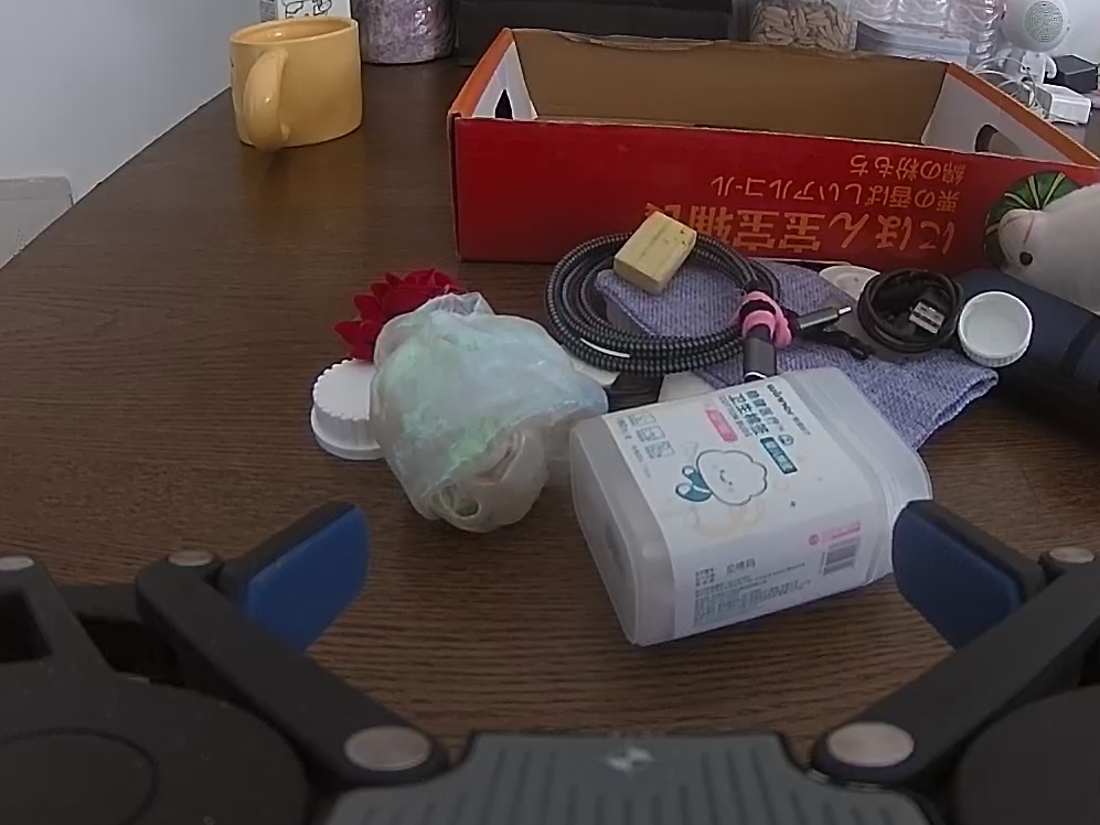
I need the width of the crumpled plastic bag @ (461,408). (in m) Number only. 0.059
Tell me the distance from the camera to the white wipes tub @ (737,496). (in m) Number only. 0.196
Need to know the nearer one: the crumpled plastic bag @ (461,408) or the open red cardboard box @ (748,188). crumpled plastic bag
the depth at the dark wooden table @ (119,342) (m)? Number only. 0.309
